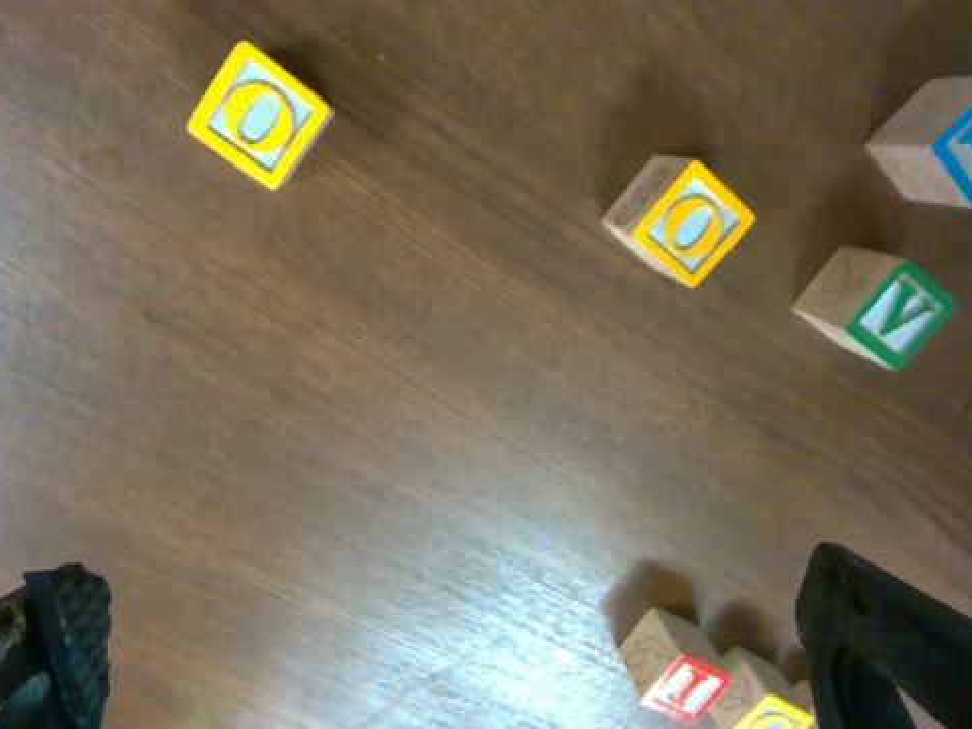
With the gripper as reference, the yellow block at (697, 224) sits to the right.
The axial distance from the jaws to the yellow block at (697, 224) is 14.1 cm.
